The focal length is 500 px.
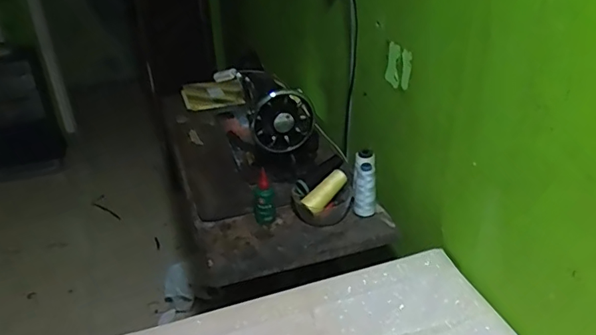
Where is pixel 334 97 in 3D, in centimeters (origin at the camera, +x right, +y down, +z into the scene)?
(9.8, -18.6, 133.7)

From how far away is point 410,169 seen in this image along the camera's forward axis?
1.00 meters

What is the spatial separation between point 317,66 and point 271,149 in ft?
1.65

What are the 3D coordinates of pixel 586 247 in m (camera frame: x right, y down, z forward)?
(0.349, 0.097, 0.595)

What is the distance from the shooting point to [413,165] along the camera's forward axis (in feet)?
3.25

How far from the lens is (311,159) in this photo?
1.13 meters

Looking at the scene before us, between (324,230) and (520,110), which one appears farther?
(324,230)

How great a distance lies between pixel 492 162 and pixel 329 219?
36.5cm

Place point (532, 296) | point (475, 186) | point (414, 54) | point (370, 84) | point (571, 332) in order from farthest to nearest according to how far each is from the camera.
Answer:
1. point (370, 84)
2. point (414, 54)
3. point (475, 186)
4. point (532, 296)
5. point (571, 332)

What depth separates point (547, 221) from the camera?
65.1cm

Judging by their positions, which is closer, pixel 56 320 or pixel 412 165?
pixel 412 165

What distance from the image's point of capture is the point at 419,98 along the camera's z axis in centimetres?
93.9

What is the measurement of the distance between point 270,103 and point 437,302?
0.48 meters

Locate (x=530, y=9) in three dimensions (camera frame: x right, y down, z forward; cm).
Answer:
(27.7, -18.8, 59.3)

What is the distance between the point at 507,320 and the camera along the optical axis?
0.81 metres

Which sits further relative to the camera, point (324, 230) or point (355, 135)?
point (355, 135)

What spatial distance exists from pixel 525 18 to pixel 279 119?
0.52 metres

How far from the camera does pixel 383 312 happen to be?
800mm

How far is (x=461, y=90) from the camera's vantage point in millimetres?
776

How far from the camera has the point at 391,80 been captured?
0.97 meters

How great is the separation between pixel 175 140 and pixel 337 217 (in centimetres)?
52.9

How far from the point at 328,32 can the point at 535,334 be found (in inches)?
33.44

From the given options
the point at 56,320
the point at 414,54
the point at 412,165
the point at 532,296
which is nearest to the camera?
the point at 532,296
